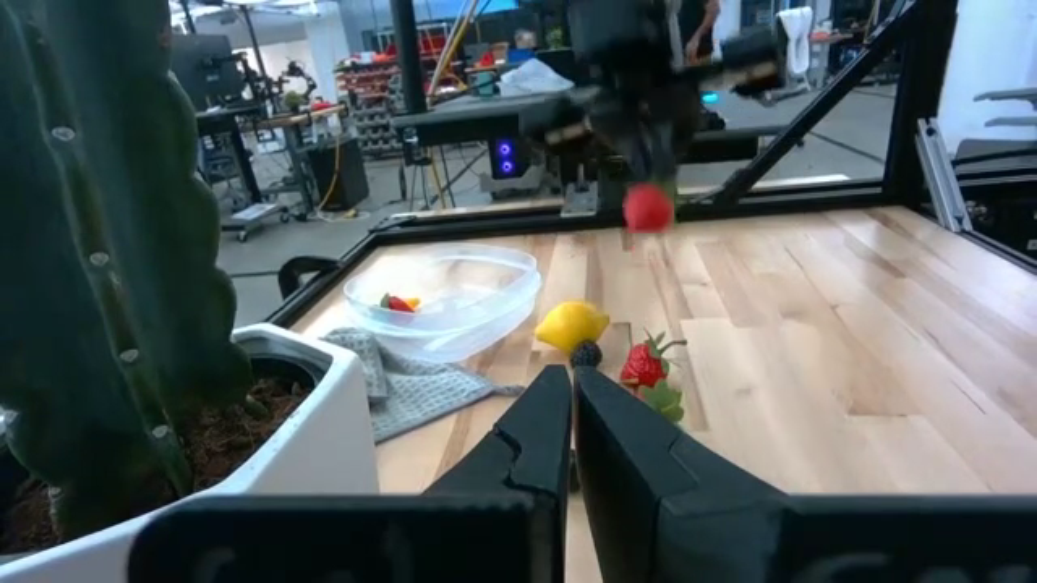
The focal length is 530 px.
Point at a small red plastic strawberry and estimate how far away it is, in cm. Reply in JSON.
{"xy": [645, 370], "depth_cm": 35.6}
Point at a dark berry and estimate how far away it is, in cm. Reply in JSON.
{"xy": [585, 355], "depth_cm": 41.4}
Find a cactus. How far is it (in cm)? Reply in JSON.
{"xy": [120, 355], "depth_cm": 14.4}
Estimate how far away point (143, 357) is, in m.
0.150
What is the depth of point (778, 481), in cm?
29.7
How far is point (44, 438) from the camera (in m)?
0.149
